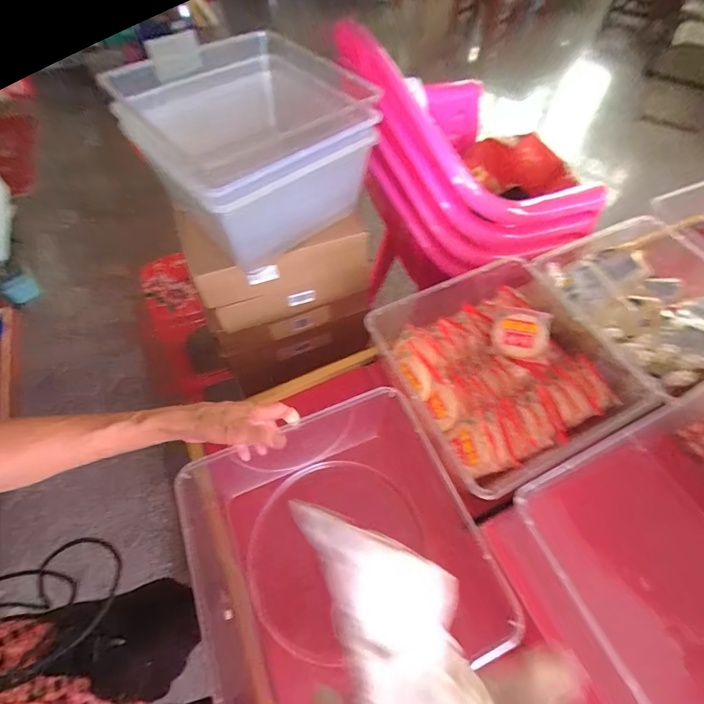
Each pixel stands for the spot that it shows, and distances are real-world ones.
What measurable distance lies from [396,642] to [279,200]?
0.522m

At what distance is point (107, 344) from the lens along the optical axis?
1.380 metres

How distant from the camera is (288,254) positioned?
25.19 inches

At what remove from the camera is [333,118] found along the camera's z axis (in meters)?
0.509

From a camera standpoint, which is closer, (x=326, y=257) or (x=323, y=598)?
(x=323, y=598)

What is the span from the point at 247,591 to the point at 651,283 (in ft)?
2.676

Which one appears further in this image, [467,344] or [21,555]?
[21,555]

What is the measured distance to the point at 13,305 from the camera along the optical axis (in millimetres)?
1413

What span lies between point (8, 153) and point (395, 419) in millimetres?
2180

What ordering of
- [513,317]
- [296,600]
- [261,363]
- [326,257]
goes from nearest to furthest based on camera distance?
[296,600], [513,317], [326,257], [261,363]

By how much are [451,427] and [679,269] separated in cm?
62.9

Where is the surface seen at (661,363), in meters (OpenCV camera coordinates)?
(0.451, 0.016, 0.541)

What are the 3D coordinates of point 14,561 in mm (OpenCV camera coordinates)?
(-956, 594, 1053)

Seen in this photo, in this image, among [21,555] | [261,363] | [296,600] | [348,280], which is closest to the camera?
[296,600]

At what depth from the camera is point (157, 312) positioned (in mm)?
1072

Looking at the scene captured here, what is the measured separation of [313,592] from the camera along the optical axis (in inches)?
19.80

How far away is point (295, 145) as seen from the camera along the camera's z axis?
49.5cm

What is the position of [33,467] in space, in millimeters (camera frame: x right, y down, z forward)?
(-304, 110, 355)

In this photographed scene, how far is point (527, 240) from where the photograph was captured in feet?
2.749

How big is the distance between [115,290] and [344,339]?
38.94 inches

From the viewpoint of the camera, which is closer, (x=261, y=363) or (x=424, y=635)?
(x=424, y=635)

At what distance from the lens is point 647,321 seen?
60.4 cm

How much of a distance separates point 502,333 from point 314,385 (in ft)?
1.075
